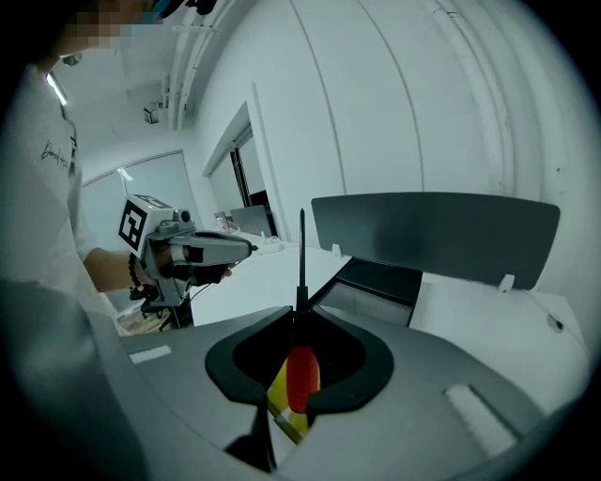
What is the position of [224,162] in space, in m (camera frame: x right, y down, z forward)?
(-1.021, -0.995, 1.609)

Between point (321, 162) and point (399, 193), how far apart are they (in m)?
0.389

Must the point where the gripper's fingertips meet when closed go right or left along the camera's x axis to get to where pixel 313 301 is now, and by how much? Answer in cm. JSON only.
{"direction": "right", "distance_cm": 3.2}

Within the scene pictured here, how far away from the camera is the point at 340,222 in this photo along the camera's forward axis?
1.692 ft

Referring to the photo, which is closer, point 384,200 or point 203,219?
point 384,200

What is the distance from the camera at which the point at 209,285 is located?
0.583 m

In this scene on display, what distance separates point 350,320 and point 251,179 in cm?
159.2

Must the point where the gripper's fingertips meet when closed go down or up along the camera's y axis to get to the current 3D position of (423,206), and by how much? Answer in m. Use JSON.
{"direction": "up", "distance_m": 0.137}

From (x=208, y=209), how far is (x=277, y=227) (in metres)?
2.179

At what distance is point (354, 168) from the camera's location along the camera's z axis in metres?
0.514

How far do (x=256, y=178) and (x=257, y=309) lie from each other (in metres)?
1.264

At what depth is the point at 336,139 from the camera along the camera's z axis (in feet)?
1.660

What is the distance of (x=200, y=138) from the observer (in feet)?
5.742

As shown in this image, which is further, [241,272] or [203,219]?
[203,219]

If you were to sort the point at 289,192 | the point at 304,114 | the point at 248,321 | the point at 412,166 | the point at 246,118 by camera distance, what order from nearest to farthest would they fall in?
1. the point at 248,321
2. the point at 412,166
3. the point at 304,114
4. the point at 289,192
5. the point at 246,118

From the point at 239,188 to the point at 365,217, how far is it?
1561 millimetres

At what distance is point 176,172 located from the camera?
1.884 metres

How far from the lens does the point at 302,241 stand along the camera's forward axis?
137mm

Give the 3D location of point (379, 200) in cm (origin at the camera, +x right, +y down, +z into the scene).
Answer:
(22.8, -11.1, 38.0)

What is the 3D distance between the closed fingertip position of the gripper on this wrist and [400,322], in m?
0.239

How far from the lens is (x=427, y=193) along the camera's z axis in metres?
0.279

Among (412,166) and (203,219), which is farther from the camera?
(203,219)

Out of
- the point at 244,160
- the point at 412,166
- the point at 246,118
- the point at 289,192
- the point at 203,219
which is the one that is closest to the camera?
the point at 412,166

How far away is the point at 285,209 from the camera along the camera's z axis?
911mm

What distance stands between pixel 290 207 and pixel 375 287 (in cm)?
68.7

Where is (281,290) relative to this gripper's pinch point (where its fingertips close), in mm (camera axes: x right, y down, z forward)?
(-66, 128, 362)

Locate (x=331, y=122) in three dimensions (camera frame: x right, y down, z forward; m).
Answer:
(0.121, -0.475, 0.481)
